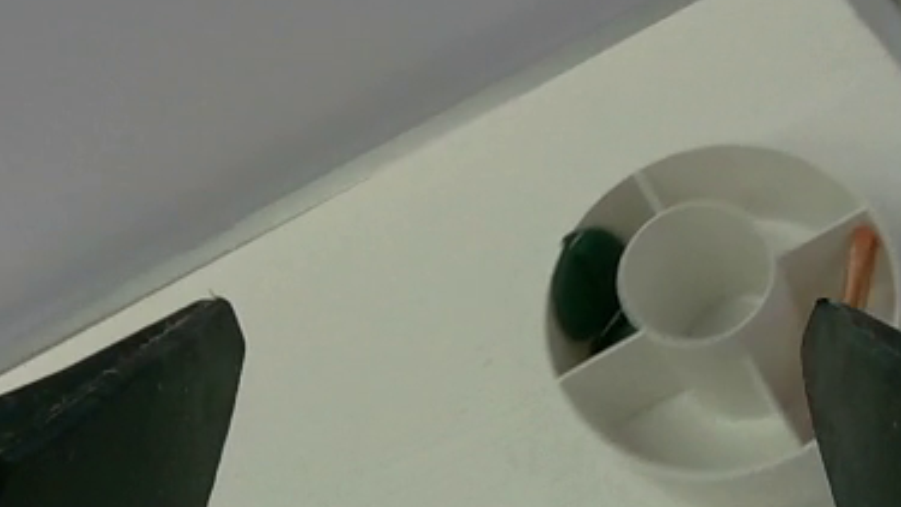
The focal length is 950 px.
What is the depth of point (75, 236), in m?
0.66
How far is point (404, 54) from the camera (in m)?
0.61
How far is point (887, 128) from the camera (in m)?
0.49
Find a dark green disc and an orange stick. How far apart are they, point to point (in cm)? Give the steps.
Dark green disc: pixel (594, 291), depth ≈ 42.5 cm
Orange stick: pixel (861, 260), depth ≈ 38.3 cm
Gap across the image ≈ 10.6 cm
Depth gap = 42.5 - 38.3 = 4.2 cm
Straight-line distance = √(gap across the image² + depth gap²) = √(10.6² + 4.2²) = 11.4 cm
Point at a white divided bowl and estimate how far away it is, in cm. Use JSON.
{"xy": [717, 445], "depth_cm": 42.2}
